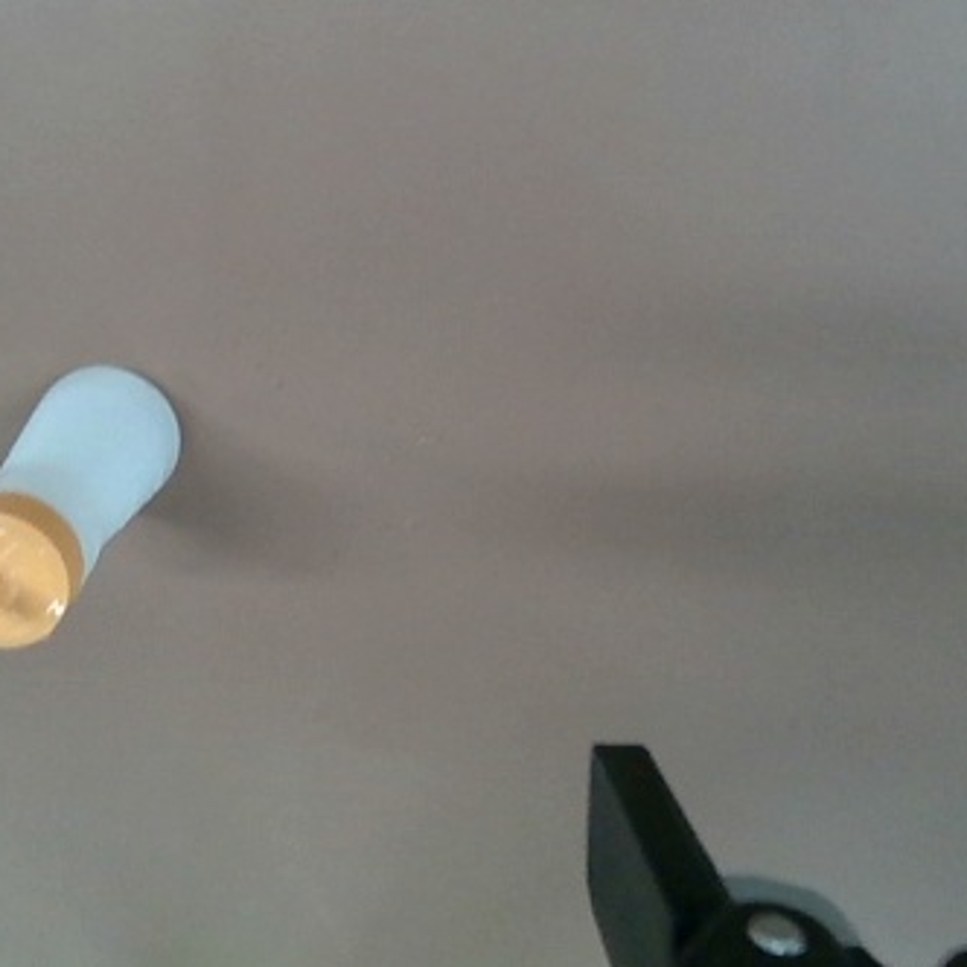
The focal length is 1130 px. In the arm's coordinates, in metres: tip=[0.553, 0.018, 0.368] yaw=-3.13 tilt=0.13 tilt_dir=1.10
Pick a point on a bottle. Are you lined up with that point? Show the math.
Bottle: pixel (7, 563)
Going straight down, the gripper lands at: (359, 300)
Gap right in the image: about -0.117 m
Gap up in the image: about -0.062 m
Image right, in the arm's axes = (cos(yaw), sin(yaw)) = (cos(-3.13), sin(-3.13)) = (-1.000, -0.012)
Image up, in the arm's axes = (-sin(yaw), cos(yaw)) = (0.012, -1.000)
Move = gap right * image right + gap up * image up = -0.117 * (-1.000, -0.012) + (-0.062) * (0.012, -1.000) = (0.116, 0.063) m
Goal = tip + move = (0.553, 0.018) + (0.116, 0.063) = (0.669, 0.081) m
Distance to move = sqrt(0.116^2 + 0.063^2) = 0.132 m
Lined up (within 0.02 m)? 0.132 >= 0.02, so no
